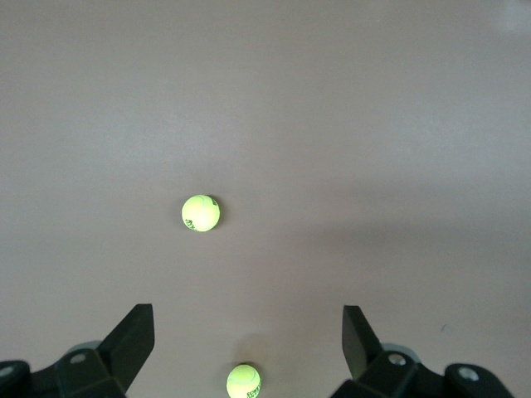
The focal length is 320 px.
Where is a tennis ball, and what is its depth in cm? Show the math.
Pixel: (244, 377)
Edge pixels: (227, 381), (260, 381)
Apparent span = 260 − 227 = 33 px
Real span ≈ 6.4 cm
Depth = focal length × real span / apparent span = 320 × 6.4 / 33 = 62.1 cm
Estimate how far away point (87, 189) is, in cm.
62.4
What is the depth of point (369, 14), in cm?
57.8
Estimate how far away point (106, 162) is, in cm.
61.7
